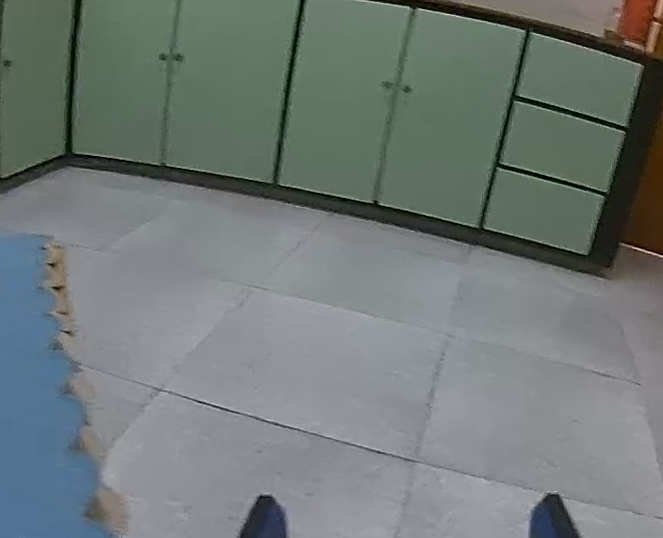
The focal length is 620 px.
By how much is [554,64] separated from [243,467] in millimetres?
1475

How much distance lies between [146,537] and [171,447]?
20.0 centimetres

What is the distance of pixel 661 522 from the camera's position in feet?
2.92

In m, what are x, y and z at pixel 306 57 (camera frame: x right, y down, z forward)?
(-0.096, -0.698, 1.941)

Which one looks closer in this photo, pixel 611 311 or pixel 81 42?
pixel 611 311

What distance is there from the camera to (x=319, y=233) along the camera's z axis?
6.249ft

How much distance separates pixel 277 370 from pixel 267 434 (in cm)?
19.7

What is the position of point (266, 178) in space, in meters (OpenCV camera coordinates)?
(-0.231, -0.320, 2.135)

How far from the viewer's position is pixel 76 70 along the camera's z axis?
7.195 feet

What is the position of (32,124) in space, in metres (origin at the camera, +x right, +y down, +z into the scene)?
(-1.124, -0.570, 2.069)

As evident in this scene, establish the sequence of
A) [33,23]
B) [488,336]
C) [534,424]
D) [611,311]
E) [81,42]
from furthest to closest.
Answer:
[81,42]
[33,23]
[611,311]
[488,336]
[534,424]

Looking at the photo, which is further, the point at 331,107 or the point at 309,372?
the point at 331,107

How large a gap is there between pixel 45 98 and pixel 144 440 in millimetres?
1674

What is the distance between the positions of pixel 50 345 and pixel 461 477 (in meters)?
0.84

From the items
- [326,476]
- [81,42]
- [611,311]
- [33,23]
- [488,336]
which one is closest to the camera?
[326,476]

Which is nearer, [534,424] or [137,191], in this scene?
[534,424]

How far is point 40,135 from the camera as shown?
2.13 metres

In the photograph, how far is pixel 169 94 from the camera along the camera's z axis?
212.7 centimetres

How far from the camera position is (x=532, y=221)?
1915 millimetres

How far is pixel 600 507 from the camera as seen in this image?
91.8cm

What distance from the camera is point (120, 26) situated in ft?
6.84

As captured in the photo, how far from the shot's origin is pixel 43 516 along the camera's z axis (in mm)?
183

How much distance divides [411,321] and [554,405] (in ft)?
1.33
